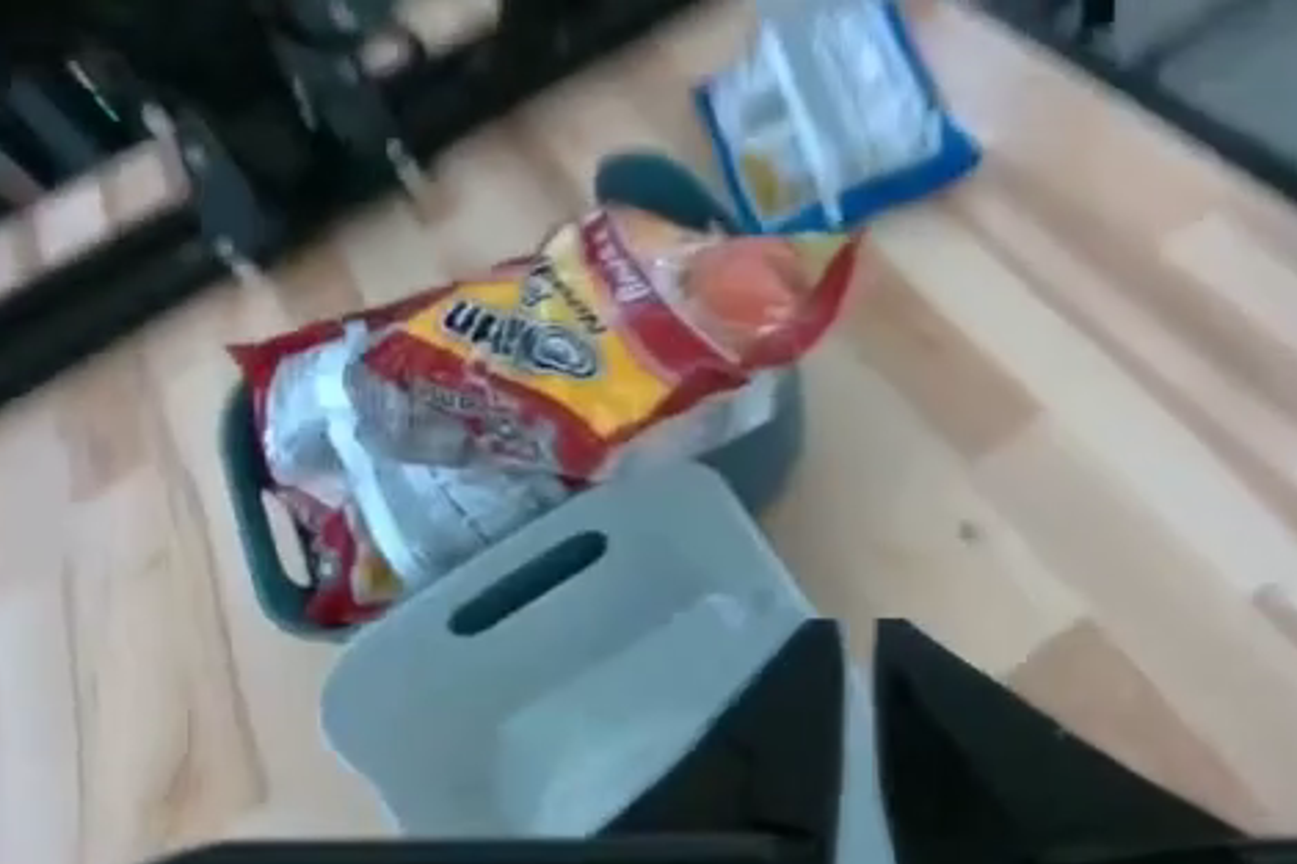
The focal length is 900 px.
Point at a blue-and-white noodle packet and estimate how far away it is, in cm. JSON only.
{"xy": [837, 136], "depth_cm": 39.7}
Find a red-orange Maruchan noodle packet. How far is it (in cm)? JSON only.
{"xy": [611, 329], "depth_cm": 27.7}
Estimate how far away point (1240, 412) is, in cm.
32.5
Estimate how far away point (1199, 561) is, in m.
0.300
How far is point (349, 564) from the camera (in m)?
0.284
